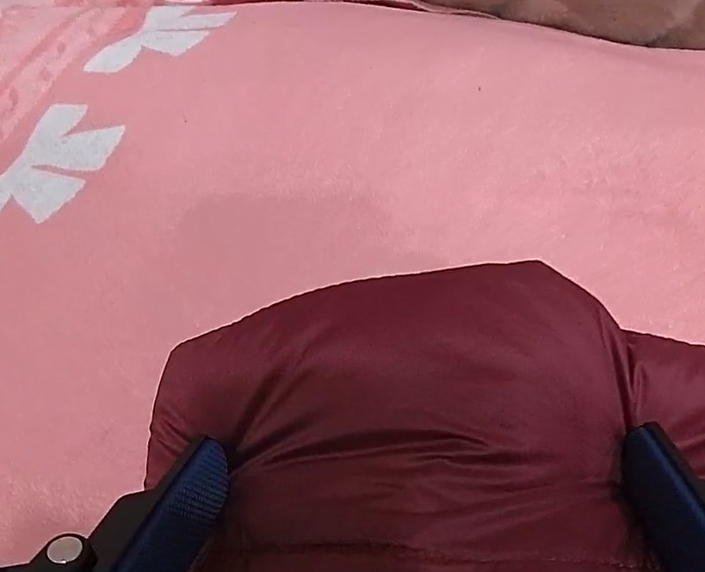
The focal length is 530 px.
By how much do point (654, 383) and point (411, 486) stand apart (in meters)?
0.063

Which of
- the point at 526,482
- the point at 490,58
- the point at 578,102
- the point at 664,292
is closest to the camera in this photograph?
the point at 526,482

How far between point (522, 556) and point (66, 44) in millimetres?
443

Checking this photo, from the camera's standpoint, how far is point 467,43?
30.4 cm

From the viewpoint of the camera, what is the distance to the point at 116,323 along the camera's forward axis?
20.4 centimetres

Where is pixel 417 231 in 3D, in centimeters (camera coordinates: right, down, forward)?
(2.7, -2.3, 22.2)

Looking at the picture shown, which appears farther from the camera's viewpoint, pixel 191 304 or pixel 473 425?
pixel 191 304

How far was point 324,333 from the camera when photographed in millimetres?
113

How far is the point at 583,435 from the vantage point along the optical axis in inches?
3.88

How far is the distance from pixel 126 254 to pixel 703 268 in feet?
0.840

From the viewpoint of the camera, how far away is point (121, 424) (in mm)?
173

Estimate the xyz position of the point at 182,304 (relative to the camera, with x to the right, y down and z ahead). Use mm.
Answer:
(-70, 8, 210)

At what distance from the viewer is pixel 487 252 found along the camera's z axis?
0.211 metres

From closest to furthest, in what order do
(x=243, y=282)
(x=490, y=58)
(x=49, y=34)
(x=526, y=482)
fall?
(x=526, y=482) < (x=243, y=282) < (x=490, y=58) < (x=49, y=34)

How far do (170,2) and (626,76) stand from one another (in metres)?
0.365

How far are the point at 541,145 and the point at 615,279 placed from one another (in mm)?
81

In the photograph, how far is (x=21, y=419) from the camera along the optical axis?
17.5cm

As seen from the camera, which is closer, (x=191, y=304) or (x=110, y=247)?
(x=191, y=304)

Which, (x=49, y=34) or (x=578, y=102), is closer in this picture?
(x=578, y=102)

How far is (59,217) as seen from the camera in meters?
0.254

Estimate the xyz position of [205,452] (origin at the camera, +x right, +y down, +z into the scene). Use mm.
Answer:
(-31, 34, 102)

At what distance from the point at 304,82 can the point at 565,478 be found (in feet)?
0.861

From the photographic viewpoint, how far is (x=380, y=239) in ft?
0.730
